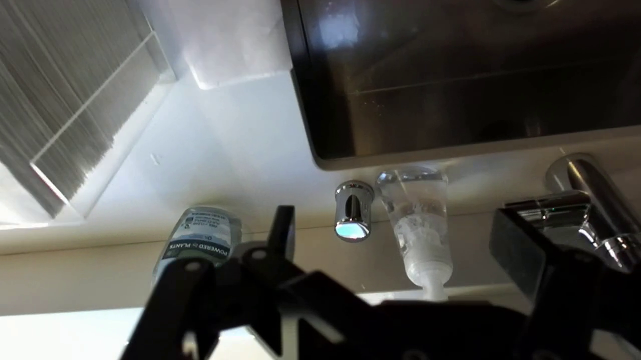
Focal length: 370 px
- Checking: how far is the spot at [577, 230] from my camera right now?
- Roughly 36.0cm
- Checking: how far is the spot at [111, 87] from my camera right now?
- Roughly 26.4cm
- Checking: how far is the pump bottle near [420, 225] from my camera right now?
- Roughly 35.6cm
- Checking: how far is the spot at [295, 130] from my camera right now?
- Roughly 38.3cm
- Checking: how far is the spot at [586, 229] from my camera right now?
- Roughly 35.3cm
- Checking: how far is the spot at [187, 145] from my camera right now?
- Roughly 40.0cm
